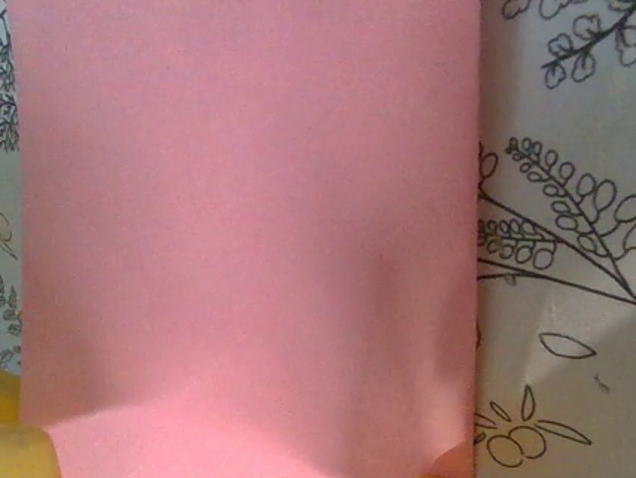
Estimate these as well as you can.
The depth at the spot at pixel x=469, y=395 is 3 in.
The depth at the spot at pixel x=361, y=459 is 4 in.
The depth at the spot at pixel x=452, y=166 is 3 in.
The depth at the spot at pixel x=414, y=414 is 3 in.
The depth at the spot at pixel x=443, y=207 is 3 in.
